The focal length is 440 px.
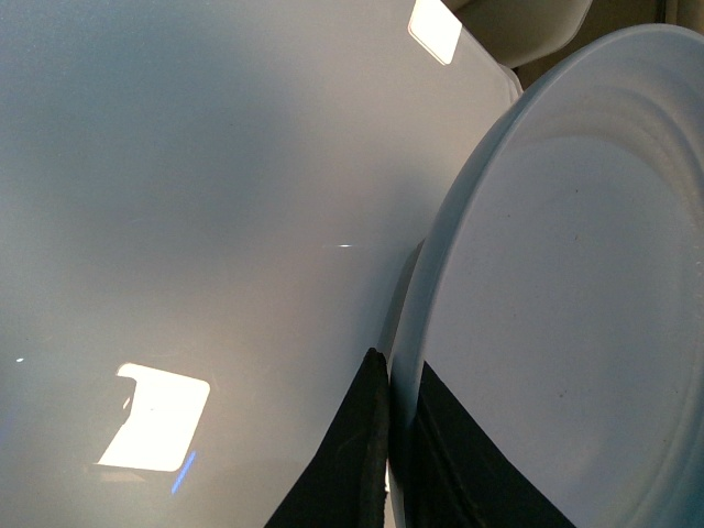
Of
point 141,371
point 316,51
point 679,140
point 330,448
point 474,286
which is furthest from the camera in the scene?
point 316,51

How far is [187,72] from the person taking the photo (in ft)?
1.138

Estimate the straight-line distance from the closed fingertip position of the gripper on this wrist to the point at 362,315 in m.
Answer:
0.336

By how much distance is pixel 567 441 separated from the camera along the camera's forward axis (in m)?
0.150

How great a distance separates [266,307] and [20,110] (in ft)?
0.715

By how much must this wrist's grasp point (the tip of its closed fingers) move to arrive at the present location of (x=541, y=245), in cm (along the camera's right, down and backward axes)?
(5.0, -2.9, -3.4)

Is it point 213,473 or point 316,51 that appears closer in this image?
point 213,473

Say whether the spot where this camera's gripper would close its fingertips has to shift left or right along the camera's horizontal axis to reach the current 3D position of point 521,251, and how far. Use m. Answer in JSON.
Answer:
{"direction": "right", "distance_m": 0.042}

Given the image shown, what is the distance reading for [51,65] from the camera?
0.293 metres

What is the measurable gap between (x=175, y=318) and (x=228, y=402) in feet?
0.263

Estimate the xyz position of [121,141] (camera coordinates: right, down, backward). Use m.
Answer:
(-0.167, -0.094, -0.317)

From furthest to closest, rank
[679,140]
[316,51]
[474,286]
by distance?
1. [316,51]
2. [679,140]
3. [474,286]

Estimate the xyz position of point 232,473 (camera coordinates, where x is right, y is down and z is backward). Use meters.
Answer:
(-0.096, 0.164, -0.352)

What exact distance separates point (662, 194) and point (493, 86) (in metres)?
0.469

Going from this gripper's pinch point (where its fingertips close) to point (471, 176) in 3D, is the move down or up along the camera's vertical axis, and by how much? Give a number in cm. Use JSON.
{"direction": "up", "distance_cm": 4.1}

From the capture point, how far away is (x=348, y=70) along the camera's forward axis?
1.441 ft

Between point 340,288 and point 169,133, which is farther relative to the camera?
point 340,288

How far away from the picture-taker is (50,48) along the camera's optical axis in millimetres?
293

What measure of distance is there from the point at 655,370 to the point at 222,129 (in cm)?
33.5

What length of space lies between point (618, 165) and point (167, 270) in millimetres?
296

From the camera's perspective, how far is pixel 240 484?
1.166 ft

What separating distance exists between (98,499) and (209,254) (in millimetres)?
187

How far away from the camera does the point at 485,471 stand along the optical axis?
0.066m

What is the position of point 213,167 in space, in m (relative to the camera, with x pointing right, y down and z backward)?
(-0.112, -0.083, -0.356)

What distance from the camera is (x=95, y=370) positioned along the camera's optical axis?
0.299 meters

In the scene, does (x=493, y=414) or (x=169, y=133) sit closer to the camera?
(x=493, y=414)

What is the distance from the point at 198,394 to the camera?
339mm
